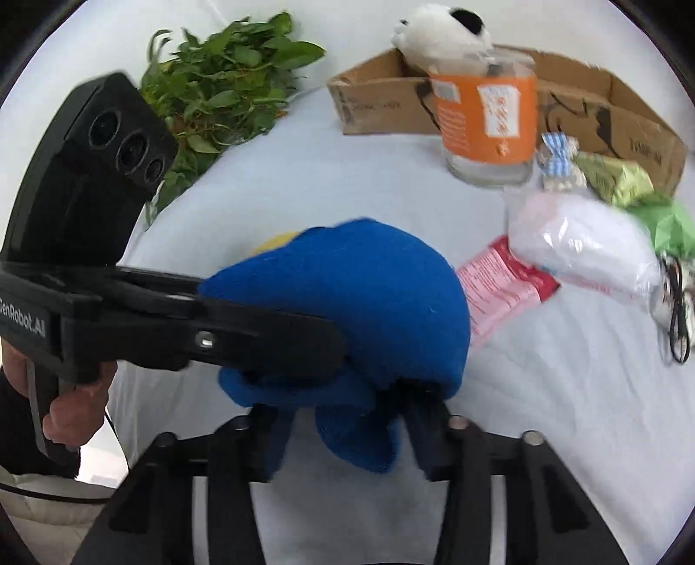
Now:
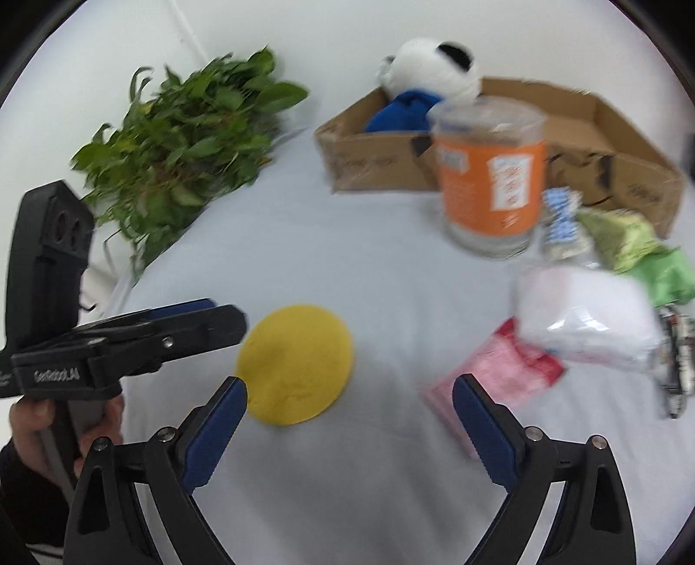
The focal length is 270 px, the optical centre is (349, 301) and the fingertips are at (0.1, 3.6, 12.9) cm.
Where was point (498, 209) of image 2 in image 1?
[490, 136]
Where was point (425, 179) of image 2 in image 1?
[433, 122]
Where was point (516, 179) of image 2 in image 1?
[505, 108]
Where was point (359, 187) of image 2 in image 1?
[368, 131]
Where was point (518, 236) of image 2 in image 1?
[513, 167]
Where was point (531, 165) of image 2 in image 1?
[519, 97]
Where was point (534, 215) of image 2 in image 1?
[529, 149]
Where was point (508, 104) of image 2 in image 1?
[505, 50]
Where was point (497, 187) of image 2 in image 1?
[487, 114]
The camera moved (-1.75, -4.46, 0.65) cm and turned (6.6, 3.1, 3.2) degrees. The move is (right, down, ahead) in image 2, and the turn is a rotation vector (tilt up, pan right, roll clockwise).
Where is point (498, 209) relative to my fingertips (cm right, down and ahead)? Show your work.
Same point in image 1: (490, 136)
Lens distortion: too large to triangulate
Depth ≈ 17.5 cm
Right of the camera ≈ 11.4 cm
Down from the camera ≈ -7.1 cm
Offset = (right, down, depth) - fingertips = (11.4, -7.1, 17.5) - (0.1, 3.6, 12.9) = (11.3, -10.7, 4.6) cm
Would closing now pinch that exact spot? no
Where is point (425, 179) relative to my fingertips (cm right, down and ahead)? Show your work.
Same point in image 1: (433, 122)
Lens distortion: too large to triangulate
Depth ≈ 26.7 cm
Right of the camera ≈ 8.4 cm
Down from the camera ≈ -13.5 cm
Offset = (right, down, depth) - fingertips = (8.4, -13.5, 26.7) - (0.1, 3.6, 12.9) = (8.3, -17.1, 13.8) cm
Would closing now pinch that exact spot? no
